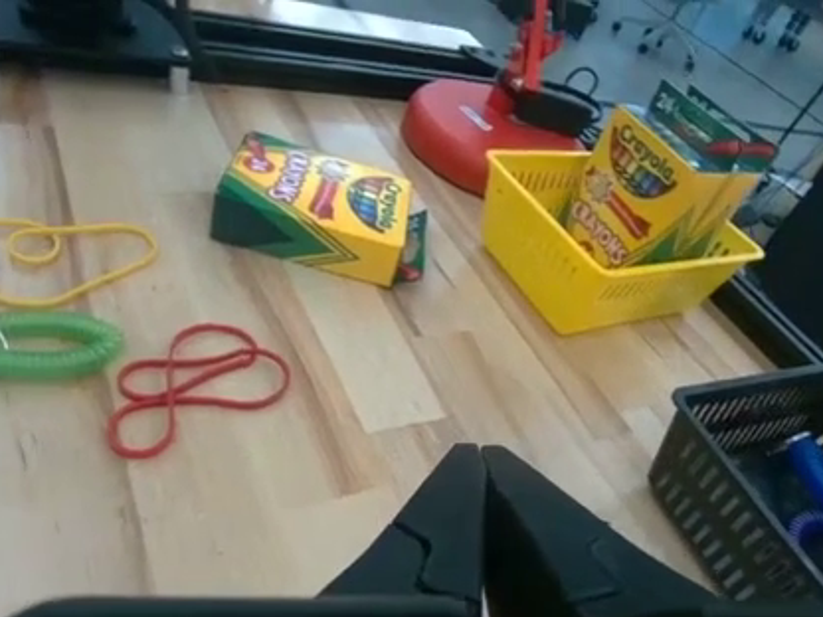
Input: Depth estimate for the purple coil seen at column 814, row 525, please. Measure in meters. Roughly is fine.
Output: Approximately 0.31 meters.
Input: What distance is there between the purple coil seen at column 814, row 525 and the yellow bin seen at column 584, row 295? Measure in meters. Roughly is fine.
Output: Approximately 0.16 meters.
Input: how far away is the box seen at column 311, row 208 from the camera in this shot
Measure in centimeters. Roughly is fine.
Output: Approximately 33 centimeters.
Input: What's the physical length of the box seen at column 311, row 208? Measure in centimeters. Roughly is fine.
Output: Approximately 11 centimeters.
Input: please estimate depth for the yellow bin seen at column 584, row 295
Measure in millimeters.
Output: Approximately 338 millimeters.
